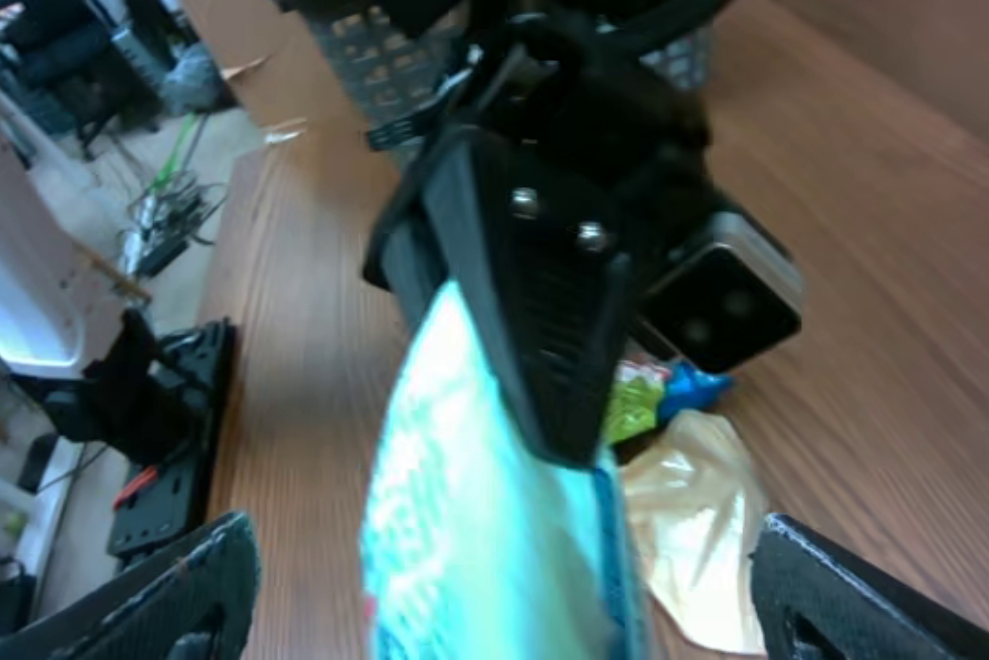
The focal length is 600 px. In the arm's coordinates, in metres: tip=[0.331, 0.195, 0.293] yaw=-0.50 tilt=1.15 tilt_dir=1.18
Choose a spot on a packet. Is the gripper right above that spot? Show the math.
Packet: at (478, 495)
Spot straight below the gripper: (514, 565)
Offset right in the picture ≈ -0.007 m
Offset up in the picture ≈ 0.012 m
Picture right, in the arm's axes = (cos(yaw), sin(yaw)) = (cos(-0.50), sin(-0.50)) = (0.878, -0.479)
Picture up, in the arm's axes = (-sin(yaw), cos(yaw)) = (0.479, 0.878)
Move = offset right · picture right + offset up · picture up = -0.007 · (0.878, -0.479) + 0.012 · (0.479, 0.878) = (0.000, 0.014) m
Target = tip + move = (0.331, 0.195) + (0.000, 0.014) = (0.331, 0.209) m
Length of the move = √(0.000² + 0.014²) = 0.014 m
Lined up (within 0.02 m)? 0.014 < 0.02, so yes
